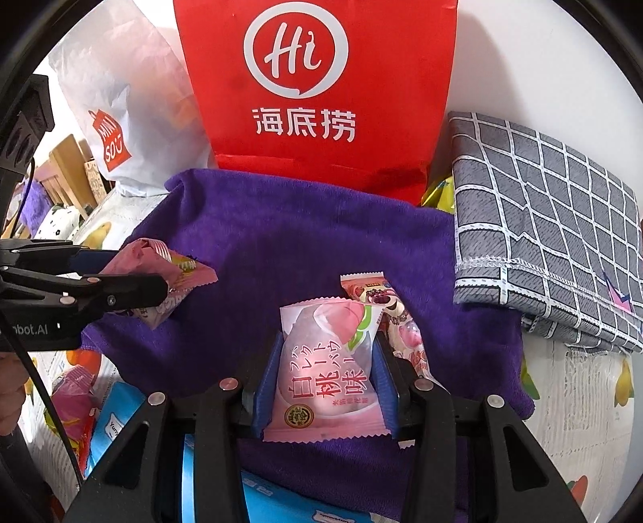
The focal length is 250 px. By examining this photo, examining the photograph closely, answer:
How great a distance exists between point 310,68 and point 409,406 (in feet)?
0.67

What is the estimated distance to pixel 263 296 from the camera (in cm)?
18.4

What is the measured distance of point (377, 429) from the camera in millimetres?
84

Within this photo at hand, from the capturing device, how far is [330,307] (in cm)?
11.3

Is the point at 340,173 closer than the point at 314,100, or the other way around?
the point at 314,100

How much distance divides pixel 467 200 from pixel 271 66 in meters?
0.18

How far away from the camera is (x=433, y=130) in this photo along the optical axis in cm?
15.0

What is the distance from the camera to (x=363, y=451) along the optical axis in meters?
0.11

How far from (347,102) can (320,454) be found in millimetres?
231

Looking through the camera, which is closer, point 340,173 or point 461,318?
point 461,318

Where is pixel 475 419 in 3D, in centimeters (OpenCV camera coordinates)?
(4.9, 4.8, 6.0)

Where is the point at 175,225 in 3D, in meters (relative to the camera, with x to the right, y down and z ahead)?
(-0.160, -0.051, 0.222)

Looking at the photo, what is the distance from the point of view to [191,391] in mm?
139

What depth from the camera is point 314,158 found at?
0.662 ft

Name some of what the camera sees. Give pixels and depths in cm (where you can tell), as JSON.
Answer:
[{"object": "blue box", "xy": [117, 419]}, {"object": "strawberry-bear packet", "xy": [382, 297]}, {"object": "pale pink peach snack packet", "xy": [325, 378], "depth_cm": 9.3}]

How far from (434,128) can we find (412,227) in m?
0.08

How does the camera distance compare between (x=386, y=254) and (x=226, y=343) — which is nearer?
(x=226, y=343)

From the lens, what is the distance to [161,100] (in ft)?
0.58
